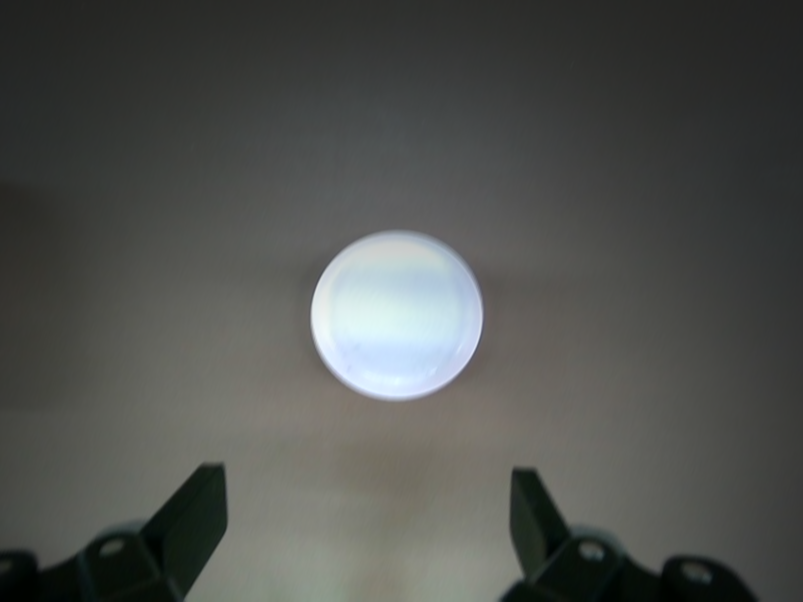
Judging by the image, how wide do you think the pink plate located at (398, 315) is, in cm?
Approx. 18.6 centimetres.

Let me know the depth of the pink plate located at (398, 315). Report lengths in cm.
Approx. 54.1 centimetres.

